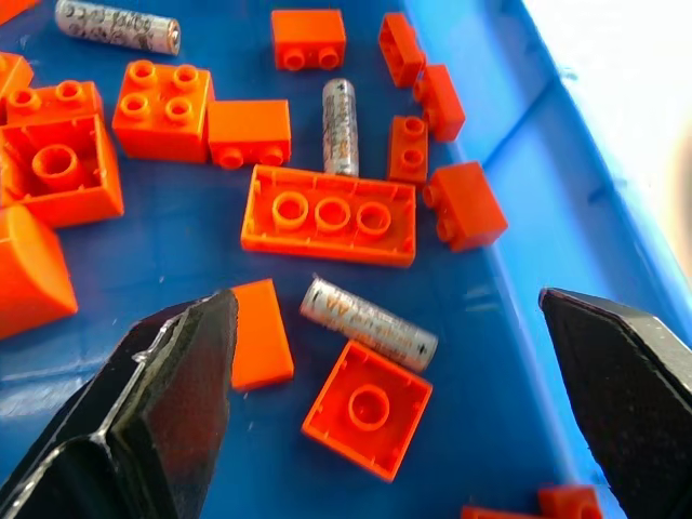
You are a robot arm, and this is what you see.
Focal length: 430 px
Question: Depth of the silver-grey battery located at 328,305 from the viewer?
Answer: approx. 14.0 centimetres

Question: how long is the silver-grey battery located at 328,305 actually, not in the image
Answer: approx. 4.6 centimetres

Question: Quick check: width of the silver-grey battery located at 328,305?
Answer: approx. 1.2 centimetres

